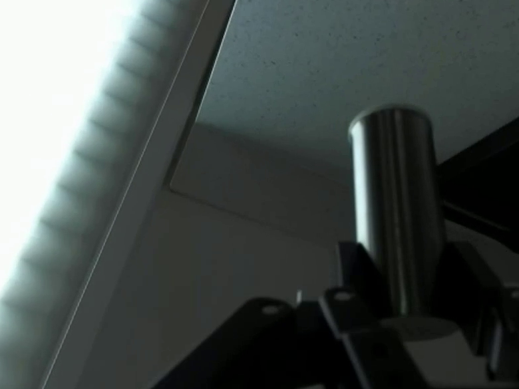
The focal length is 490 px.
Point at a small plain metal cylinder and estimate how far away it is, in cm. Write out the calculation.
Pixel: (397, 197)
Opposite edges: (391, 107), (408, 339)
Size in pixels = sqrt((408 - 391)^2 + (339 - 107)^2) = 233 px
Real size: about 8.4 cm
Distance = focal length * real size / size in pixels = 490 * 8.4 / 233 = 17.7 cm
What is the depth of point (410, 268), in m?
0.154
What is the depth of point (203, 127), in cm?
66.8
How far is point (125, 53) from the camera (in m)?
0.753
